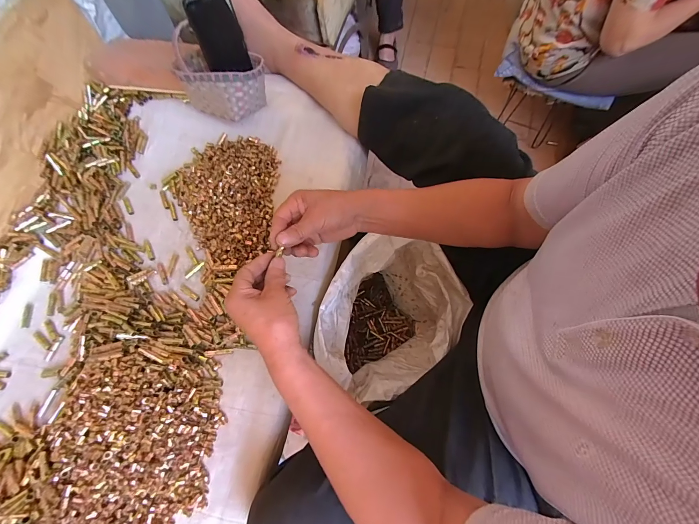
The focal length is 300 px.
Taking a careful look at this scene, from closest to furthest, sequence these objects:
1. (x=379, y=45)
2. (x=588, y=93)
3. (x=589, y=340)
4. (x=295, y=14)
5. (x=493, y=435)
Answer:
1. (x=589, y=340)
2. (x=493, y=435)
3. (x=295, y=14)
4. (x=588, y=93)
5. (x=379, y=45)

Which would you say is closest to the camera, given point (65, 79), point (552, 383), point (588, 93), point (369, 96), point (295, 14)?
point (552, 383)

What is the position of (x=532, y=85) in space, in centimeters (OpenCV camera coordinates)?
(61.7, -59.7, 102.4)

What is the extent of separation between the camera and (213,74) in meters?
0.51

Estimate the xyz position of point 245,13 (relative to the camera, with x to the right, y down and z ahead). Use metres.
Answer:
(-0.210, -0.499, 0.610)

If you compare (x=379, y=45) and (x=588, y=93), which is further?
(x=379, y=45)

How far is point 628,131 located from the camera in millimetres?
259

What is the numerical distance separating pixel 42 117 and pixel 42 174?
103mm

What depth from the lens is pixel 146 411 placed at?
1.352 ft

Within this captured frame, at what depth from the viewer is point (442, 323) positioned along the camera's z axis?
0.56 meters

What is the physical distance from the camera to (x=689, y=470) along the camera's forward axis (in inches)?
6.32

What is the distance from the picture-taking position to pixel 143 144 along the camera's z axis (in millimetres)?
625

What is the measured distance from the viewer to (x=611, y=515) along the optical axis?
0.617 feet

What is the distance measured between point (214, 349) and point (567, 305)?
0.46 m

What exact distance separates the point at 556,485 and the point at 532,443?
0.04m

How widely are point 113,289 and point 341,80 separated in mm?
537

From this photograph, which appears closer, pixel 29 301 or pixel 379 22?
pixel 29 301

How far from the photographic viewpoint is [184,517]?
402 mm

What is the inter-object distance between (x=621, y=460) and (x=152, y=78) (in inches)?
34.39

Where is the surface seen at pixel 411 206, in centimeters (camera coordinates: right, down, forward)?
(8.7, -7.8, 42.5)

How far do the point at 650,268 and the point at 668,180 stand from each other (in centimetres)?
6.5

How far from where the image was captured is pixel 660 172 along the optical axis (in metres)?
0.22

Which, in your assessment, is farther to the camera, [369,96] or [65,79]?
[65,79]
